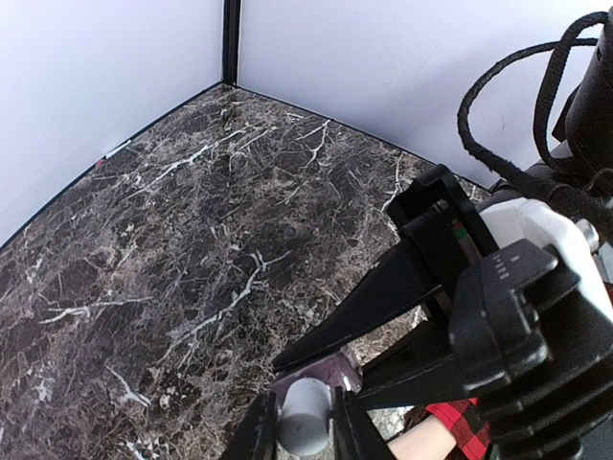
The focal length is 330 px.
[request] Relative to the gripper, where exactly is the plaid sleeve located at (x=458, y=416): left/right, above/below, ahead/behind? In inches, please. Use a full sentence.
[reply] Your fingertips get to the plaid sleeve located at (x=458, y=416) if you move the hand 6.6 inches to the right, 8.2 inches down and 4.7 inches forward.
